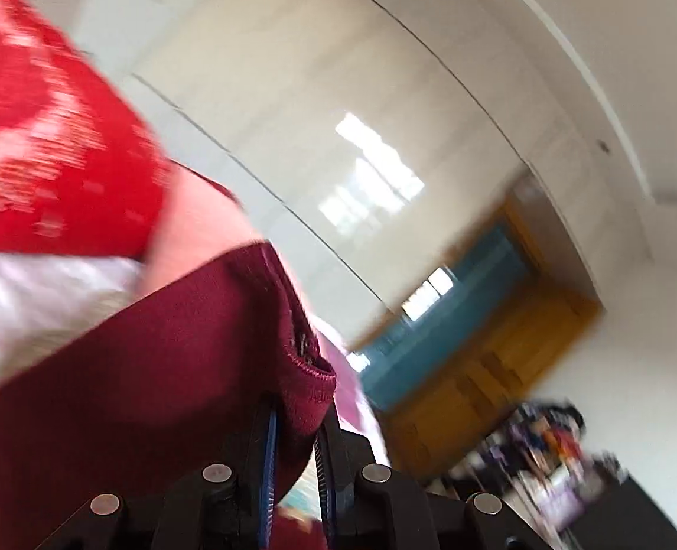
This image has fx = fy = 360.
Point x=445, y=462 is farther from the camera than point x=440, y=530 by 226 cm.
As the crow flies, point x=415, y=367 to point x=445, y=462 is 100 cm.
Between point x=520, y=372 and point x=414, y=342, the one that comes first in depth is point x=520, y=372.
